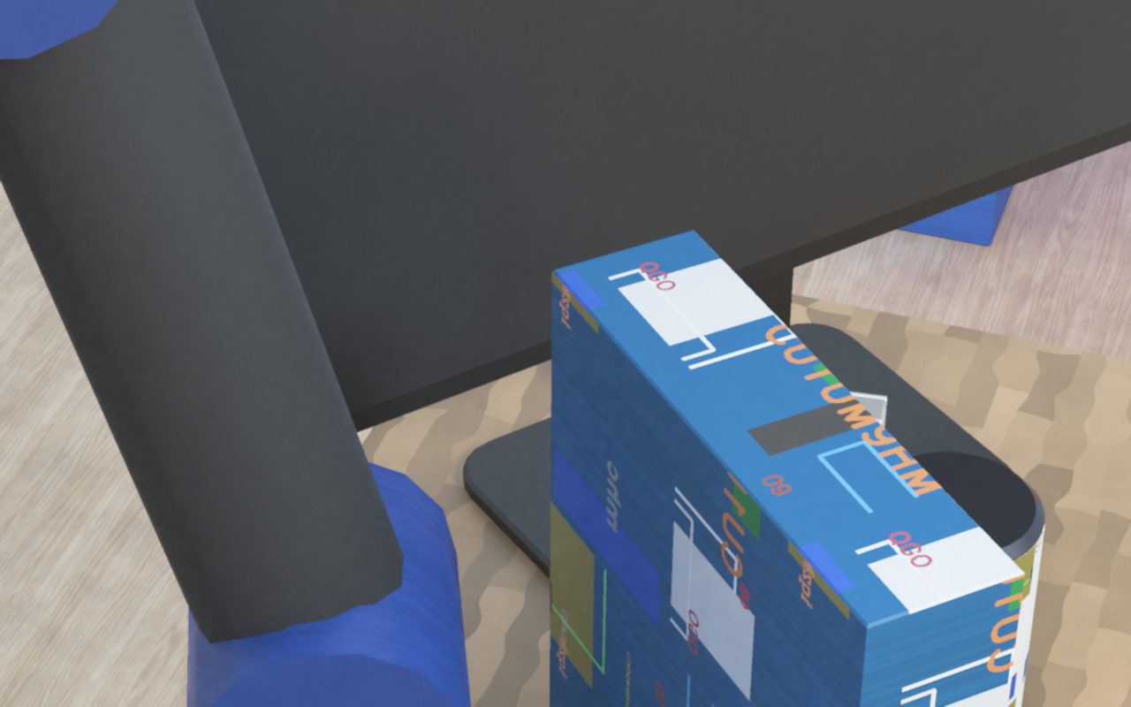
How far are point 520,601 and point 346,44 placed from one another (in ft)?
1.026

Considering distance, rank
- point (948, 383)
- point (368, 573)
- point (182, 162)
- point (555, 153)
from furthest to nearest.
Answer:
point (948, 383), point (555, 153), point (368, 573), point (182, 162)

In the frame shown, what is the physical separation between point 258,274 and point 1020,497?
1.428ft

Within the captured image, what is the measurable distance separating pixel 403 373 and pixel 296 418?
1.020ft

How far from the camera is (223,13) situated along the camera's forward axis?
43.27 inches

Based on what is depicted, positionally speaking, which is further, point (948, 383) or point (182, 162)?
point (948, 383)

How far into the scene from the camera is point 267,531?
94.6 cm

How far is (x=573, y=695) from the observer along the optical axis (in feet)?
3.605

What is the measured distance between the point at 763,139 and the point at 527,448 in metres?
0.212

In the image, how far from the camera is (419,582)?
1004 millimetres

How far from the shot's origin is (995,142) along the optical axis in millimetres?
1375

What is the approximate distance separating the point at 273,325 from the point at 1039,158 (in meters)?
0.578

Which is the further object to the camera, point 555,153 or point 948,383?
point 948,383

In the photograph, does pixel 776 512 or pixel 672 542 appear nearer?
pixel 776 512

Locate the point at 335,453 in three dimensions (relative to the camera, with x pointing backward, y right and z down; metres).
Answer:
(-0.953, -0.072, 0.031)

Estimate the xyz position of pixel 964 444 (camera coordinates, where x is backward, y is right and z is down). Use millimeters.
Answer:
(-1422, 187, 43)

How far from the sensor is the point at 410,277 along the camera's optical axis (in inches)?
47.93

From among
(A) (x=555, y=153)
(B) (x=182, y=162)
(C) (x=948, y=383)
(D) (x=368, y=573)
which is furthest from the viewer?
(C) (x=948, y=383)

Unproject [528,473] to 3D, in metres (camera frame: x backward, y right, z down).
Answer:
(-1.402, -0.017, 0.055)

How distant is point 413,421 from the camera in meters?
1.449

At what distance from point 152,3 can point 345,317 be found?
14.62 inches

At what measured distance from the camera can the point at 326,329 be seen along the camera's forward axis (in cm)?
120.7

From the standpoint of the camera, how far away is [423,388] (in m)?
1.254
